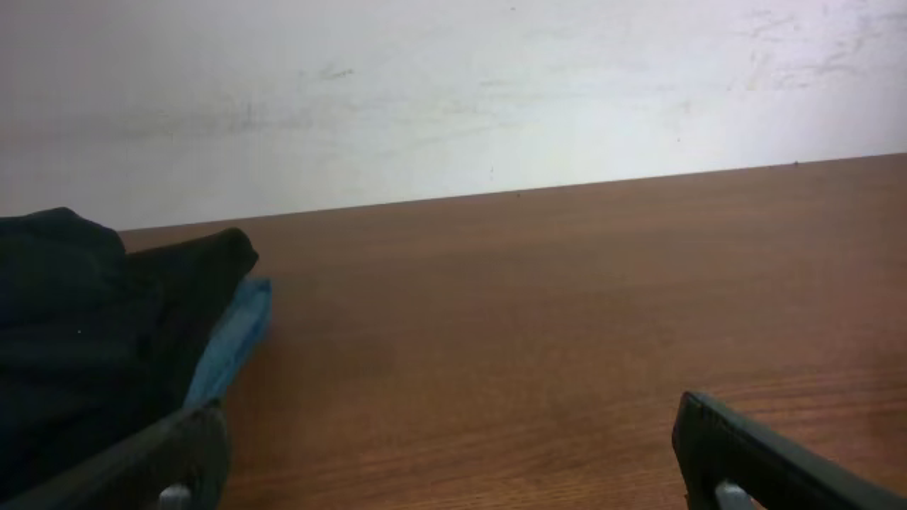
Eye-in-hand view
[request] camera-relative depth of the cloth at (237,335) versus the long black fabric garment at (111,312): closer or farther?
[reply] farther
[request] How should the gripper move laterally to line up with the long black fabric garment at (111,312): to the right or to the left?
[reply] left
[request] Which horizontal side of the robot's hand does the cloth at (237,335) occupy in the photo?
[reply] left
